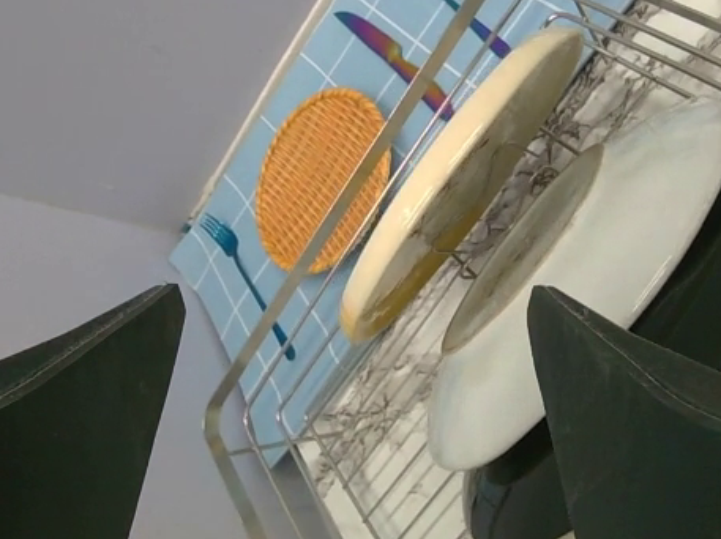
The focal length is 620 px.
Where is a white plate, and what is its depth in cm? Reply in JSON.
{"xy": [608, 230], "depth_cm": 22.8}
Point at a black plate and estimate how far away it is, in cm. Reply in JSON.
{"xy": [717, 297], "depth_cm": 18.8}
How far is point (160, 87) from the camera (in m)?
0.665
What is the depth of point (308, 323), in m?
0.572
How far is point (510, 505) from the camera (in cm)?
22.7
